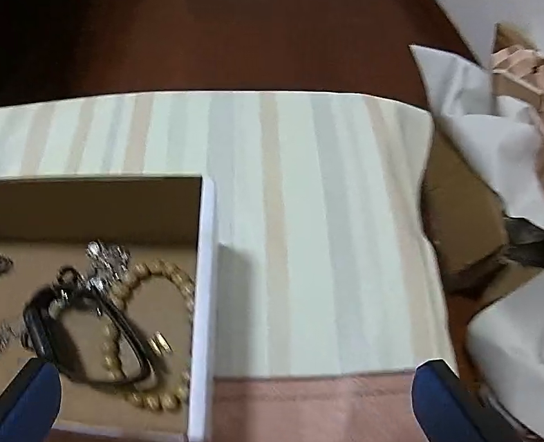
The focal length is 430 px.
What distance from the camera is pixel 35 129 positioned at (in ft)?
0.977

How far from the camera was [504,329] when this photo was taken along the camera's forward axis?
1.893 feet

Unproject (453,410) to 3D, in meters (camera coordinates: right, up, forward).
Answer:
(0.043, -0.044, 0.087)

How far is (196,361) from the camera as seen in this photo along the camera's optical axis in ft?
0.513

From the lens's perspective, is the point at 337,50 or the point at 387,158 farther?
the point at 337,50

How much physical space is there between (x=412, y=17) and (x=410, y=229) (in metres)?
1.170

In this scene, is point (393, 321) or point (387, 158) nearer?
point (393, 321)

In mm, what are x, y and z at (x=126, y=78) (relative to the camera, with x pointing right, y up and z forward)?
(-351, 354, 963)

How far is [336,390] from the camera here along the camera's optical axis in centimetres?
22.3

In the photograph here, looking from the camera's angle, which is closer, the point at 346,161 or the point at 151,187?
the point at 151,187

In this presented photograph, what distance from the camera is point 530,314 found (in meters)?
0.561

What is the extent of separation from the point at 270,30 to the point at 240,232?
978 mm

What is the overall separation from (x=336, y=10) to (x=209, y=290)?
3.974ft

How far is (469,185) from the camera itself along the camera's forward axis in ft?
2.093

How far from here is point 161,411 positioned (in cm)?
20.9

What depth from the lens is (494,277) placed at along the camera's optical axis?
0.600m

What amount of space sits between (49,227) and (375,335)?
20.7 centimetres

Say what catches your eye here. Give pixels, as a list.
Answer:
- bead bracelet (163,279)
